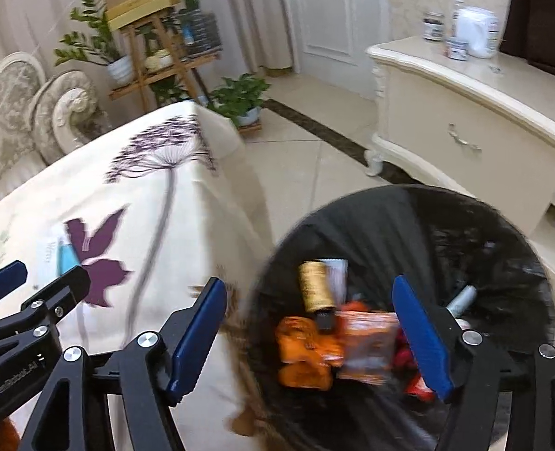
1. How far off is the surface at x=333, y=233 from whoever took this picture, in meters? Number only.
0.282
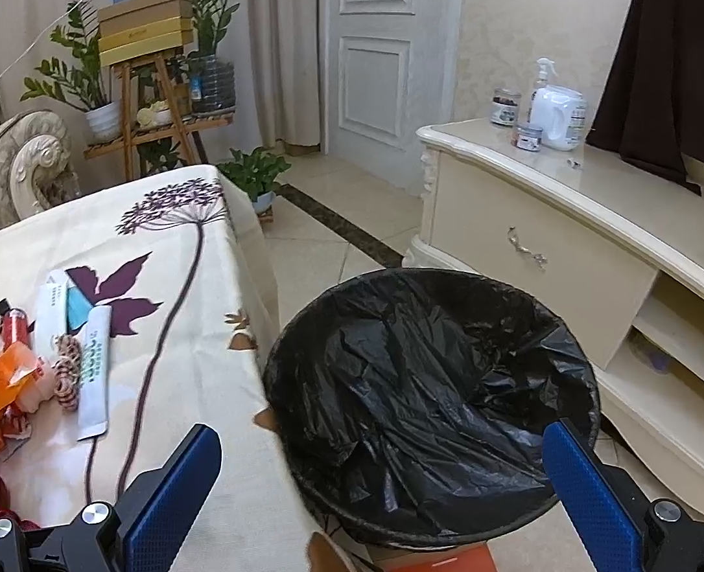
2. How far off is the surface at x=327, y=503 from whoever took this picture, in meters? Number only.
0.222
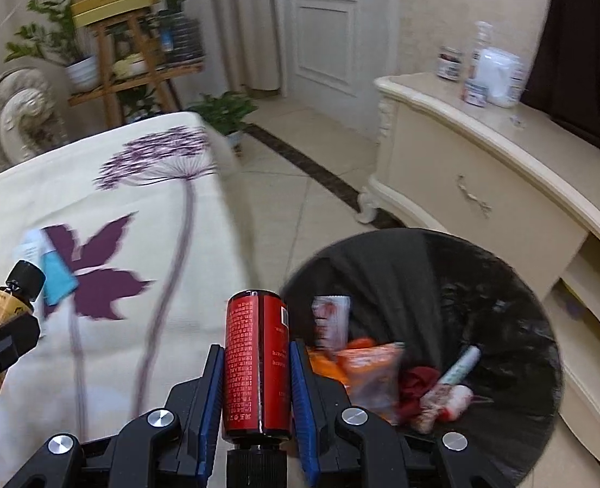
3. How far off is the surface at x=382, y=131 from whoever took this picture, in meters? Number only.
0.929
